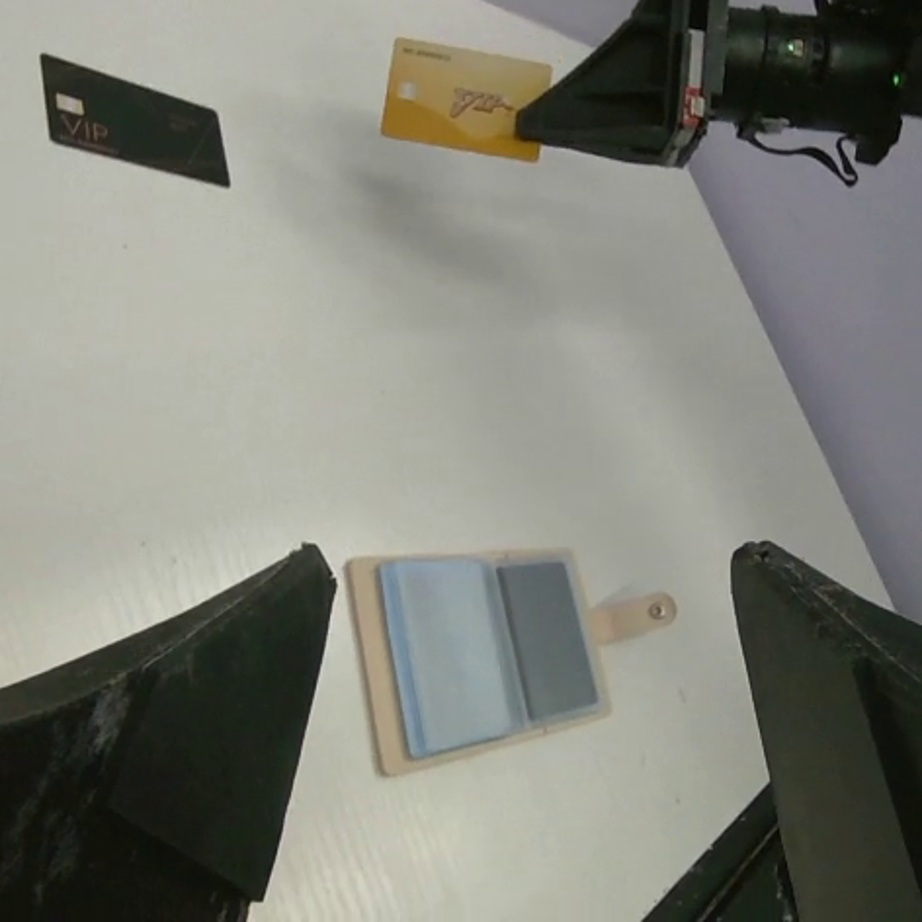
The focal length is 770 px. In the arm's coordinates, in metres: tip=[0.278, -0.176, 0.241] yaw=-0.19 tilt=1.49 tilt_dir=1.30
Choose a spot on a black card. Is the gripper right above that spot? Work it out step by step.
Black card: at (104, 116)
Going straight down, the gripper lands at: (154, 755)
Gap right in the picture ≈ -0.109 m
Gap up in the picture ≈ 0.292 m
Picture right, in the arm's axes = (cos(yaw), sin(yaw)) = (cos(-0.19), sin(-0.19)) = (0.982, -0.189)
Picture up, in the arm's axes = (-sin(yaw), cos(yaw)) = (0.189, 0.982)
Move = gap right × picture right + gap up × picture up = -0.109 × (0.982, -0.189) + 0.292 × (0.189, 0.982) = (-0.052, 0.307) m
Target = tip + move = (0.278, -0.176) + (-0.052, 0.307) = (0.226, 0.131) m
Distance to move = √((-0.052)² + 0.307²) = 0.311 m
Lined up (within 0.02 m)? 0.311 ≥ 0.02, so no
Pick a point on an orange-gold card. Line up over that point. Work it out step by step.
Orange-gold card: at (452, 96)
Going straight down, the gripper lands at: (154, 755)
Gap right in the picture ≈ 0.026 m
Gap up in the picture ≈ 0.323 m
Picture right, in the arm's axes = (cos(yaw), sin(yaw)) = (cos(-0.19), sin(-0.19)) = (0.982, -0.189)
Picture up, in the arm's axes = (-sin(yaw), cos(yaw)) = (0.189, 0.982)
Move = gap right × picture right + gap up × picture up = 0.026 × (0.982, -0.189) + 0.323 × (0.189, 0.982) = (0.087, 0.312) m
Target = tip + move = (0.278, -0.176) + (0.087, 0.312) = (0.365, 0.136) m
Distance to move = √(0.087² + 0.312²) = 0.324 m
Lined up before the move (within 0.02 m)? 0.324 ≥ 0.02, so no
